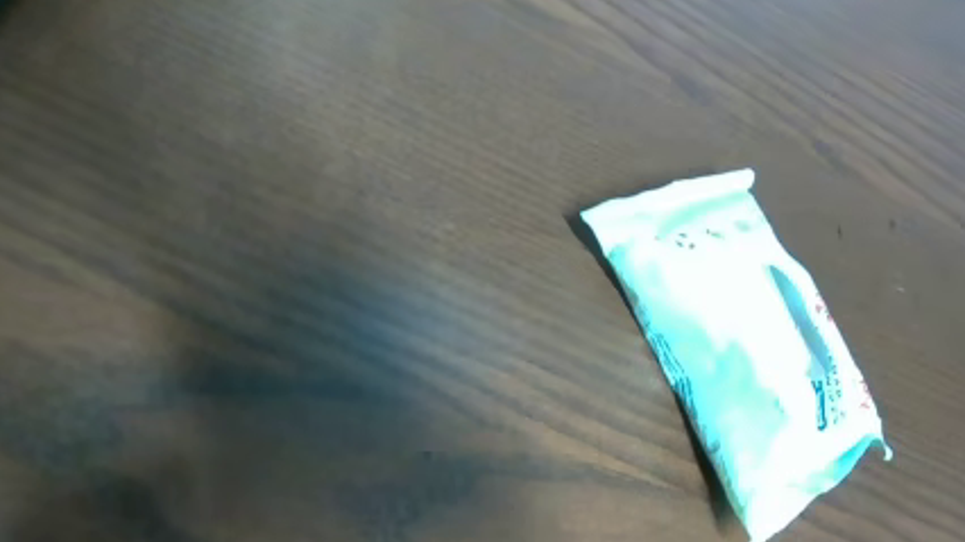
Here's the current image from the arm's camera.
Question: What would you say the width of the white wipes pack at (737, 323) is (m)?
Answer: I'd put it at 0.060m.

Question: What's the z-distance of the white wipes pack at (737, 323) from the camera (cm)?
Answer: Approximately 24.5cm.

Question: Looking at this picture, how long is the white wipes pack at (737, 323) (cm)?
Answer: I'd put the white wipes pack at (737, 323) at 12.0cm.

